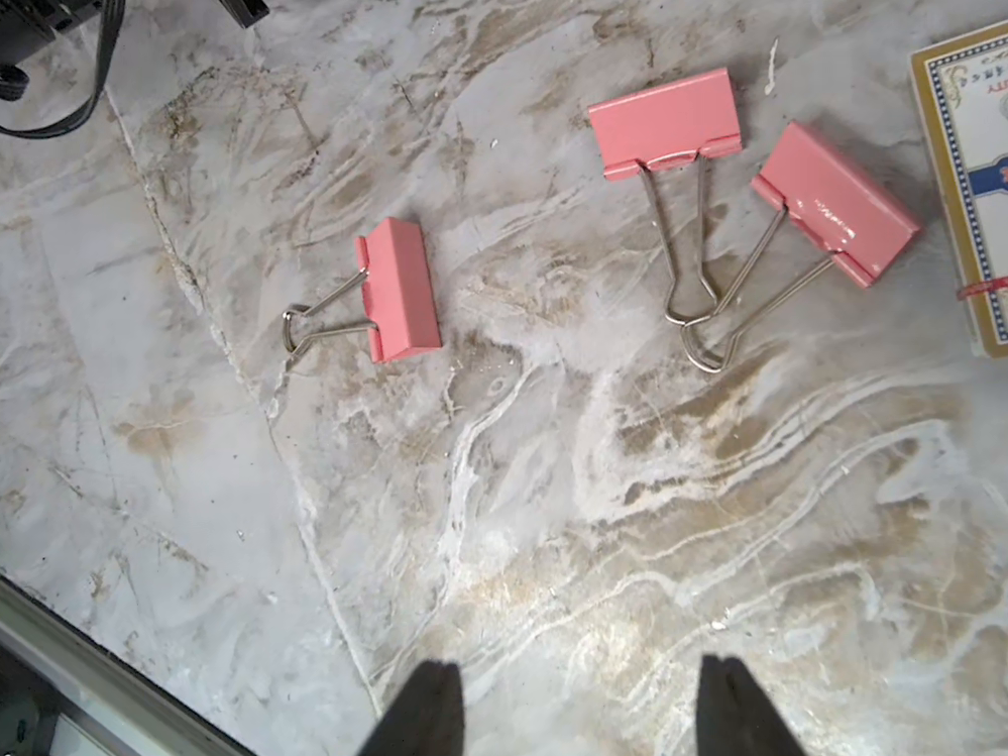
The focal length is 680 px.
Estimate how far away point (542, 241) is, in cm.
26.5
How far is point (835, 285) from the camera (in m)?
0.225
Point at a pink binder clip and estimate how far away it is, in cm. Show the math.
Position in the image: (862, 228)
Edges: (694, 364), (861, 170)
Apparent size = sqrt((861 - 694)^2 + (364 - 170)^2) = 256 px
True size ≈ 8.0 cm
Distance from the camera = focal length * true size / apparent size = 680 * 8.0 / 256 = 21.2 cm
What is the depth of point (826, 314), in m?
0.225
